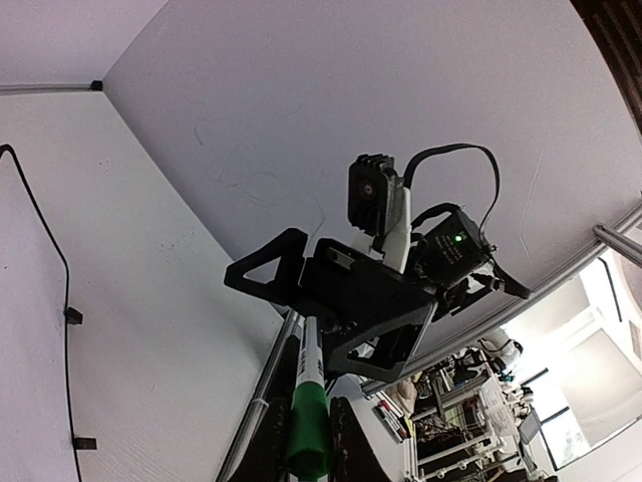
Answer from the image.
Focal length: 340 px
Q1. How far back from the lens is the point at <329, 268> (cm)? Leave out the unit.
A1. 27.8

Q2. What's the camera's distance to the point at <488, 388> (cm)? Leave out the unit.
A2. 165.8

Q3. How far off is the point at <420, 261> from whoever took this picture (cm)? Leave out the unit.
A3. 30.4

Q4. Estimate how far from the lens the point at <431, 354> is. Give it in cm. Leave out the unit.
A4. 77.1

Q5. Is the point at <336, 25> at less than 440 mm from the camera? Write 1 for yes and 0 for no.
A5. 0

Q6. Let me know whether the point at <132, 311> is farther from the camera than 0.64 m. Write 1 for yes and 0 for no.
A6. 0

